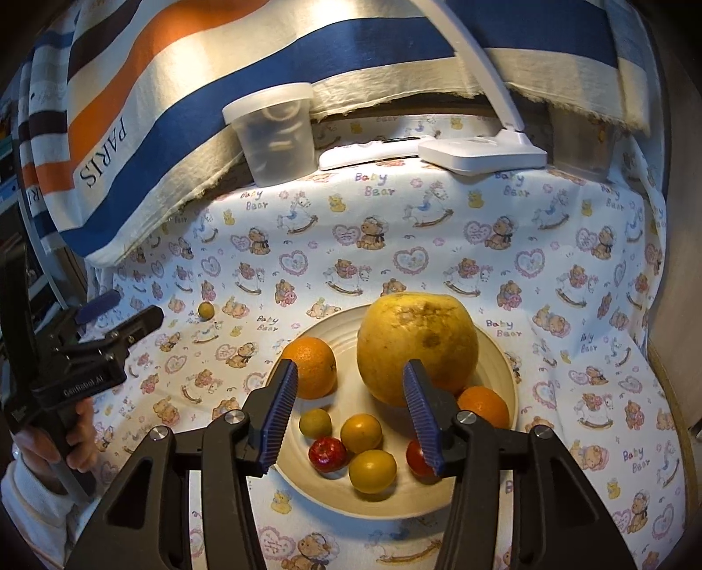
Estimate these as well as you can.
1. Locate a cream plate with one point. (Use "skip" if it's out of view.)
[498, 350]
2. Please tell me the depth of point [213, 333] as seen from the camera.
~30.7 cm
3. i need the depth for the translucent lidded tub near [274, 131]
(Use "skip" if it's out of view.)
~23.0 cm
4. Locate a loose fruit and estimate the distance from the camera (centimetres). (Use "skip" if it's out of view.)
[205, 310], 32.5 cm
